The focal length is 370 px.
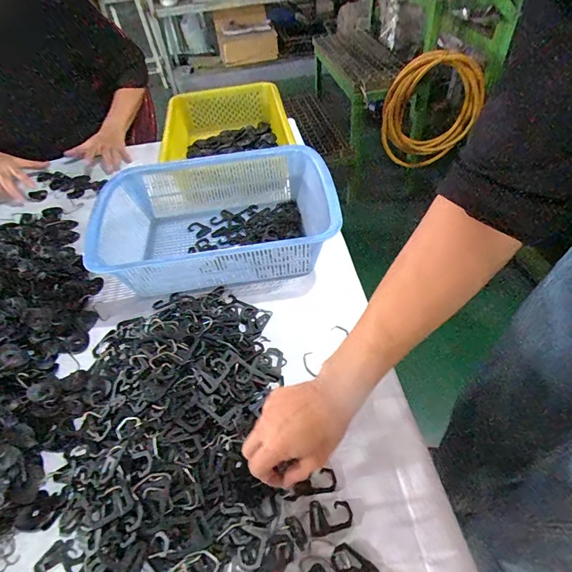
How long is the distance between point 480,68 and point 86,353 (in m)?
1.524

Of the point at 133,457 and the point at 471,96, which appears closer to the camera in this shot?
the point at 133,457

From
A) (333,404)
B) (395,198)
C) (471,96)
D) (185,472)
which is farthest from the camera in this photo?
(395,198)

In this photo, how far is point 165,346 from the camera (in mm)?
446

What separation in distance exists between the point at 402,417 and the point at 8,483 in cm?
43.1

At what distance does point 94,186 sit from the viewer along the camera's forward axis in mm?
790

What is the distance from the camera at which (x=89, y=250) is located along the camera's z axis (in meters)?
0.504

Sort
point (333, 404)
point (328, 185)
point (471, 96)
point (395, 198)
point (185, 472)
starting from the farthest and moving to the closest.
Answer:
1. point (395, 198)
2. point (471, 96)
3. point (328, 185)
4. point (185, 472)
5. point (333, 404)

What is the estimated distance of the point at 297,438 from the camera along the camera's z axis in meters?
0.321

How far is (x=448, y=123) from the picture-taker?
1458mm

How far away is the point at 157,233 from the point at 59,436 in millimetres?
363

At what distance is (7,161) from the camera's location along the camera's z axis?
2.507 feet

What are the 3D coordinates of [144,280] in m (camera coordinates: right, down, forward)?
(-0.202, -0.007, 0.527)

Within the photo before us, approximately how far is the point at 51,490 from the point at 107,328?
0.209m

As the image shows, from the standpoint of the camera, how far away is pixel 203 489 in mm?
363

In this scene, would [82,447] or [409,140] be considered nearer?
[82,447]

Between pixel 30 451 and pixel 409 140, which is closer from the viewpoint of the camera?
pixel 30 451

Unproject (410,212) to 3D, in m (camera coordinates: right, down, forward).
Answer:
(0.538, -0.318, 1.589)

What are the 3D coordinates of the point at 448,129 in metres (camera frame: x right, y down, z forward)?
(0.645, -0.620, 1.456)

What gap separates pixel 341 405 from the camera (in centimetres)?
32.4

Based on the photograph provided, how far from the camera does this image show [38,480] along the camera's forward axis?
397 millimetres

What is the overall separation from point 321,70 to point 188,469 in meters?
1.999

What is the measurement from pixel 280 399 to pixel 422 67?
4.494ft
